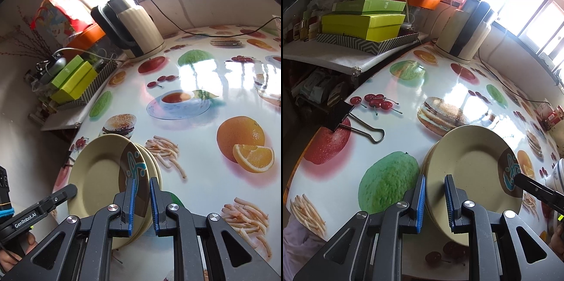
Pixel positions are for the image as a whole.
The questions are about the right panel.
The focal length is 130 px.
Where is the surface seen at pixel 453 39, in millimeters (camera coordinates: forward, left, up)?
(317, -84, 316)

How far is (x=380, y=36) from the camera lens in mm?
269

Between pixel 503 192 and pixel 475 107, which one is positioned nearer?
pixel 503 192

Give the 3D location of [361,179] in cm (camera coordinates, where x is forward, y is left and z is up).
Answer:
(13.4, 7.1, -4.2)

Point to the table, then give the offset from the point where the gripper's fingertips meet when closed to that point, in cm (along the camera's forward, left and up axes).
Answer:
(456, 90), offset (14.4, -6.1, 14.9)

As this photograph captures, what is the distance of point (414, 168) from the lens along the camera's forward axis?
16.0 centimetres

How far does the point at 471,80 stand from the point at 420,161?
29.2 cm

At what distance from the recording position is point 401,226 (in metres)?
0.064

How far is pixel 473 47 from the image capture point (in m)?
0.333

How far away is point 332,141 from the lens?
14.2 cm

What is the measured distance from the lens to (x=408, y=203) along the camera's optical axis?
79 millimetres

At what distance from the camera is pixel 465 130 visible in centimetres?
15.2

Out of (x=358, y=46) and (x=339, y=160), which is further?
(x=358, y=46)

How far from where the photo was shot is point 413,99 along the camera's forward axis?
0.713ft

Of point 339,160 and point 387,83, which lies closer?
point 339,160

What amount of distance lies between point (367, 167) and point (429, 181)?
0.076 meters

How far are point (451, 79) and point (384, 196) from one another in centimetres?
28.3

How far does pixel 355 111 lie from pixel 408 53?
237 millimetres
